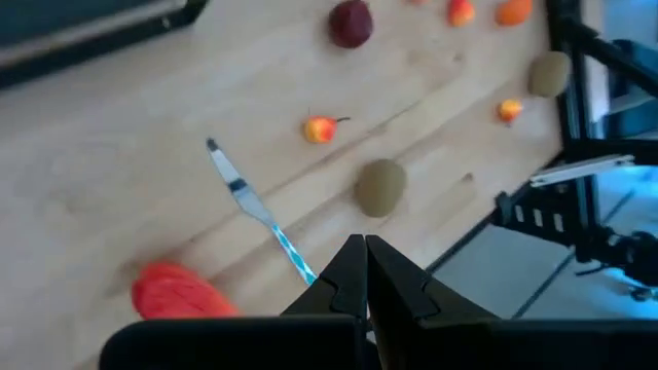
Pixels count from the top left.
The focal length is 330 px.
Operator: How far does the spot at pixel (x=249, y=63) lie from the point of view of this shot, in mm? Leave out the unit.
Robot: 322
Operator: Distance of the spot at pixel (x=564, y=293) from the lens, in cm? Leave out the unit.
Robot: 258.4
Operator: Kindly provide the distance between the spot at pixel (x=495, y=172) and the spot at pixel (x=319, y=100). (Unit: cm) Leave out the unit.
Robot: 34.1
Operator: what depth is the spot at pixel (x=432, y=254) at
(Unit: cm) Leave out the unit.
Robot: 49.8
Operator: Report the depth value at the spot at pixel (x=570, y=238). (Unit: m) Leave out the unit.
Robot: 0.723
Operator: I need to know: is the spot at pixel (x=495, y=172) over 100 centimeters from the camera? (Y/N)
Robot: N
